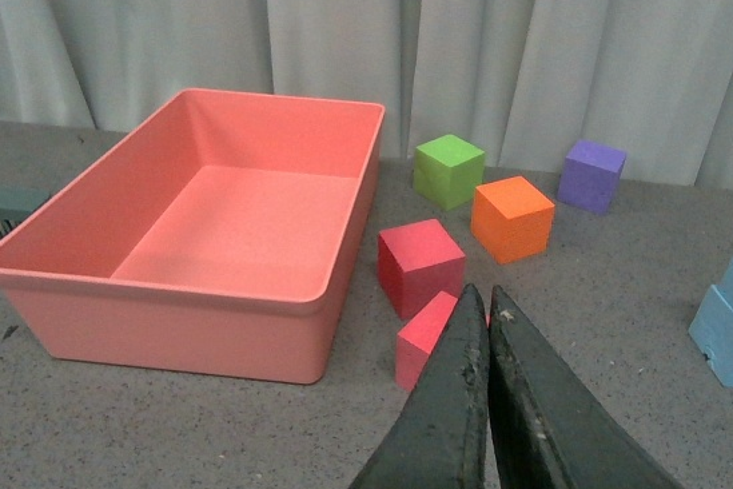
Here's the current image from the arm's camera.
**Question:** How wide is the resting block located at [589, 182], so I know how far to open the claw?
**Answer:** Approximately 6.4 cm

